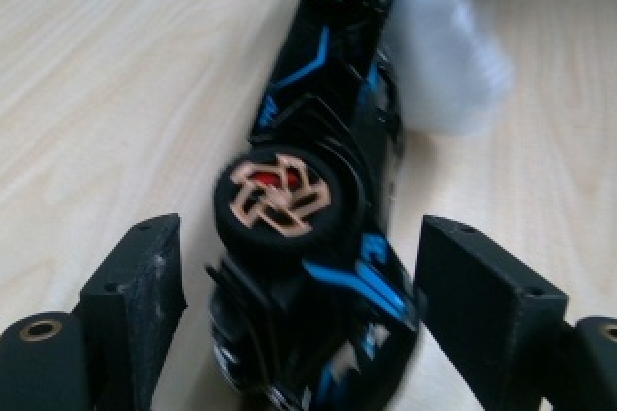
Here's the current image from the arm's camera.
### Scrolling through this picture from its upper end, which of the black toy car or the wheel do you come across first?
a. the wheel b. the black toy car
a

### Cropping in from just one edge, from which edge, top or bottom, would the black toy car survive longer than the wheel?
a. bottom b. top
b

